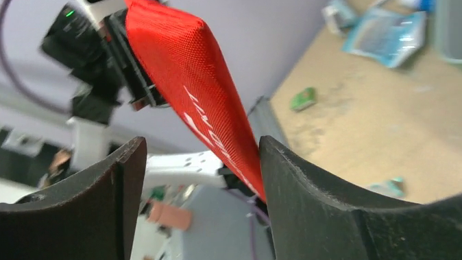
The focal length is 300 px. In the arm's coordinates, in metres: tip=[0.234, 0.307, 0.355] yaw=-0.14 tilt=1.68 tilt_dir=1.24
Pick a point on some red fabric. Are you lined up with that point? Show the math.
Red fabric: pixel (173, 42)
Going straight down, the gripper lands at: (205, 141)
Error right in the picture: about 0.039 m, after correcting for the viewing angle (in raw pixels, the point is left of the landing spot)
Error up in the picture: about 0.002 m
Picture right, in the arm's axes = (cos(yaw), sin(yaw)) = (cos(-0.14), sin(-0.14)) = (0.990, -0.140)
Picture up, in the arm's axes = (-sin(yaw), cos(yaw)) = (0.140, 0.990)
Move = error right * picture right + error up * picture up = 0.039 * (0.990, -0.140) + 0.002 * (0.140, 0.990) = (0.039, -0.003) m
Goal = tip + move = (0.234, 0.307) + (0.039, -0.003) = (0.273, 0.304) m
Length of the move = sqrt(0.039^2 + (-0.003)^2) = 0.039 m
Lined up (within 0.02 m)? 0.039 >= 0.02, so no
